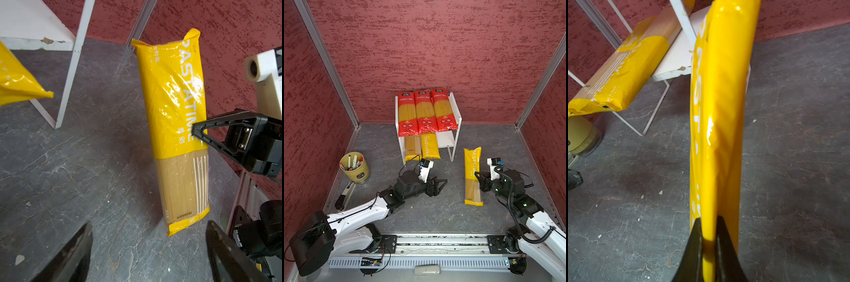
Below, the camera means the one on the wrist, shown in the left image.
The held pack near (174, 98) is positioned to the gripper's right.
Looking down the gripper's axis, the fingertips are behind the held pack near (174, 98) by 15.0 cm.
